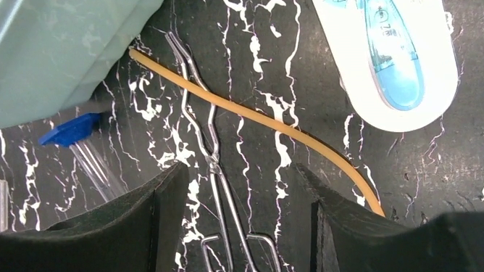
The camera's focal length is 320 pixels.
- In the picture, if the tubing at <271, 124> slid a little to the right, would the sideways gap between the tubing at <271, 124> and the tube at <76, 131> widen?
Options: yes | no
- yes
- In a left-right flipped copy of this image, is the gripper to the left or right of the tube at <76, 131>?
Options: right | left
- left
